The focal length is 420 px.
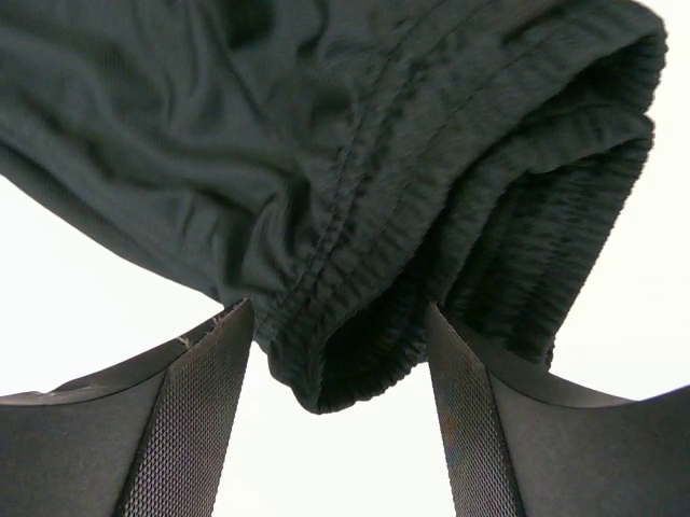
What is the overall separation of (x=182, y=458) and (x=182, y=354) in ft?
0.07

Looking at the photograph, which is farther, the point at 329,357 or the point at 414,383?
the point at 414,383

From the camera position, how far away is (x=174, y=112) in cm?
18.5

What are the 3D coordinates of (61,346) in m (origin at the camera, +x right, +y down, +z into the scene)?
(-0.189, 0.059, 0.271)

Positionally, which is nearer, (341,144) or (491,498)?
(491,498)

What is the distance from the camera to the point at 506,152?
0.12 meters

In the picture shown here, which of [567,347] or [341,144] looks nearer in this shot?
[341,144]

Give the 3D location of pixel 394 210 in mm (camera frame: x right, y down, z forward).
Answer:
(12, -14, 129)

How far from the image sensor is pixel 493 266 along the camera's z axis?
0.15 metres

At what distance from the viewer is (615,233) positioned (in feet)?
0.56

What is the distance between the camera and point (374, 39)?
5.72 inches

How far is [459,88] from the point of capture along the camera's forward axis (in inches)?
4.58

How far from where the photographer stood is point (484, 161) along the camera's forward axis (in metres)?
0.12

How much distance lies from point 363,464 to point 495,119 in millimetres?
203

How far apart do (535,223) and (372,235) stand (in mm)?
55

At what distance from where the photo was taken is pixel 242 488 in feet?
0.89

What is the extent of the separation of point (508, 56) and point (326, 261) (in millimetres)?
80

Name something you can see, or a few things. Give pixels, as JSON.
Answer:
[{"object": "ribbed waistband", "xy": [356, 323]}]
